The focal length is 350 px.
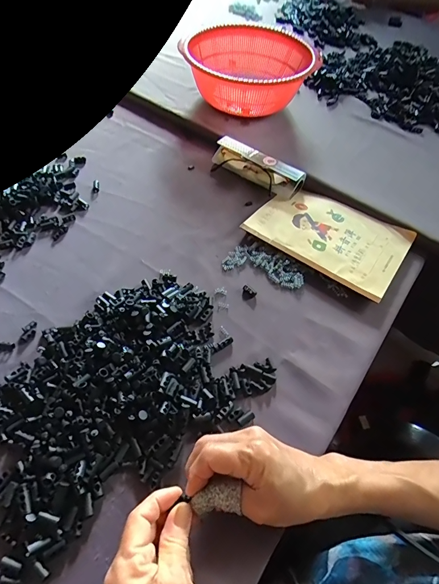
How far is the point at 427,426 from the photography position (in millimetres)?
707

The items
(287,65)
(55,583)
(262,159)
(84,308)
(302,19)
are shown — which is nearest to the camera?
(55,583)

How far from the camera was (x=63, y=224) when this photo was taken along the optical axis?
1.635 feet

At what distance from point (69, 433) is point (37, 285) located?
0.202 meters

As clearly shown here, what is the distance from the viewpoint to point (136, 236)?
0.498 metres

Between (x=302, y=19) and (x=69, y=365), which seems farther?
(x=302, y=19)

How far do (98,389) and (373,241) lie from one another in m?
0.409

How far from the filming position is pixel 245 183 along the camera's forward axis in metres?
0.572

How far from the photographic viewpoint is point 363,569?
295 mm

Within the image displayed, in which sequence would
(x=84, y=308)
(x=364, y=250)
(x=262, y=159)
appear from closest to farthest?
(x=84, y=308), (x=364, y=250), (x=262, y=159)

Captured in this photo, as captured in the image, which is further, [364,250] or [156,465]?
[364,250]

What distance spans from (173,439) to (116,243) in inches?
10.85

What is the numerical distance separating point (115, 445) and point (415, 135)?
0.720 meters

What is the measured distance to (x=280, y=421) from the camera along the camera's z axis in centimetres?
36.1

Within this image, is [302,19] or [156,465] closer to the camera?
[156,465]

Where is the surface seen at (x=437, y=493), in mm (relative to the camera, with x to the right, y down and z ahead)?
(172, 159, 277)

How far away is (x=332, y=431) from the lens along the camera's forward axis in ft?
1.178

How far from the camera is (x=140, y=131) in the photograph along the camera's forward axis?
25.46 inches

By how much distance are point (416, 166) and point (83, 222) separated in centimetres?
64.1

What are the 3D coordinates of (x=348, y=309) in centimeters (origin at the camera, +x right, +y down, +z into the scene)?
(16.4, 2.2, 44.5)

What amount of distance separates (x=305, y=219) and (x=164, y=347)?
0.284 m

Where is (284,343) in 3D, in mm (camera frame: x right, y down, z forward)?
(77, 61, 412)

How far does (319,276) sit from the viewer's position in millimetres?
464
